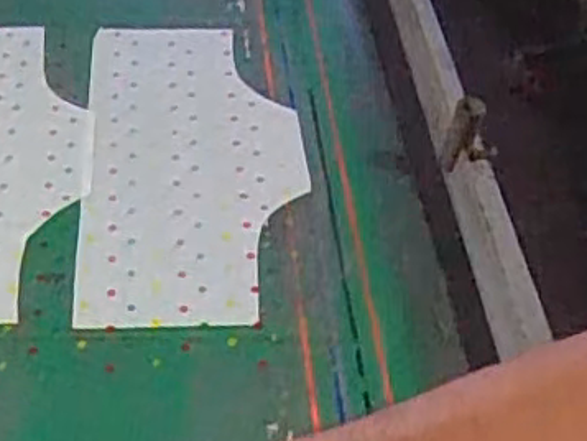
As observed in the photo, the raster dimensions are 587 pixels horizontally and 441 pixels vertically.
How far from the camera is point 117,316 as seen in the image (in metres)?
0.61

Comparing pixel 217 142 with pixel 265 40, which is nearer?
pixel 217 142

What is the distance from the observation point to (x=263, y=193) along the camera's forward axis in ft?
2.26

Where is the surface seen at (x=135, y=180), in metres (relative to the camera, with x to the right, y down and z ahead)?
(-0.118, -0.030, 0.692)

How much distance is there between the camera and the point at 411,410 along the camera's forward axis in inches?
17.71

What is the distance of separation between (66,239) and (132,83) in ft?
0.60

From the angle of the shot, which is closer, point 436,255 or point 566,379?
point 566,379

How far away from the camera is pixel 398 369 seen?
642 millimetres

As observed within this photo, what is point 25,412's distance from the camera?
552 mm

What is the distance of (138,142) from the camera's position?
2.363 ft

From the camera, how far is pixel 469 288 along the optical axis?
2.156ft

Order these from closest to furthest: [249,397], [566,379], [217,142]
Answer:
[566,379]
[249,397]
[217,142]

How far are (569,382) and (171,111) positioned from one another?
16.25 inches

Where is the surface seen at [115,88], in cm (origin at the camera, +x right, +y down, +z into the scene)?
(-14.8, -11.0, 76.6)

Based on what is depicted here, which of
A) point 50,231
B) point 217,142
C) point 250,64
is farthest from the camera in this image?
point 250,64

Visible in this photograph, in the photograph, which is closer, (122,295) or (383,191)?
(122,295)

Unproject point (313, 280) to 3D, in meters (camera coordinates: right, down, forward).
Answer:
(0.013, 0.040, 0.638)

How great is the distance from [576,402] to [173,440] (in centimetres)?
23.5

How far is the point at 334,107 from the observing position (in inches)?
30.32

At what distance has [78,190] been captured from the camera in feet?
2.23

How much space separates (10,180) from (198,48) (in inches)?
8.53

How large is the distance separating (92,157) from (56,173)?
0.107ft

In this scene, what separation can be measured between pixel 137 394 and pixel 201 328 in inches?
2.43
